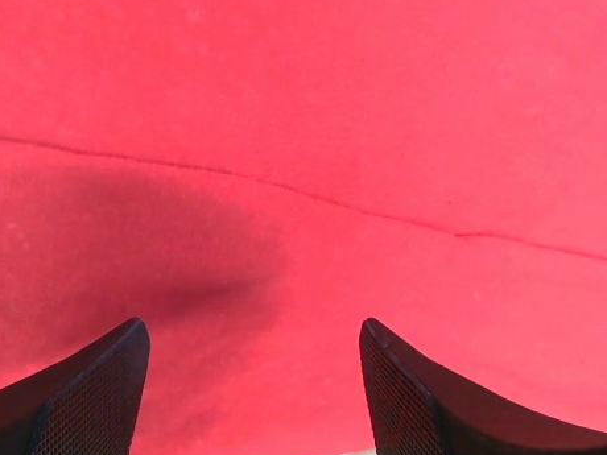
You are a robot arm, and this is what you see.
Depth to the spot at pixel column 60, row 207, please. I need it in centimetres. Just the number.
15
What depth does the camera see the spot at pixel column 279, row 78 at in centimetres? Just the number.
16
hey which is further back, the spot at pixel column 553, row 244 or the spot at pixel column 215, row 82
spot at pixel column 553, row 244
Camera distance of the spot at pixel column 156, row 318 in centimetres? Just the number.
17
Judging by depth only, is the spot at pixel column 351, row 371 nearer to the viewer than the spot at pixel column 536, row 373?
yes
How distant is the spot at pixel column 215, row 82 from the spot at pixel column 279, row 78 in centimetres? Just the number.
2
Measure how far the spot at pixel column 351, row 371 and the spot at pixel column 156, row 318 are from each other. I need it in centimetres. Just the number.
8
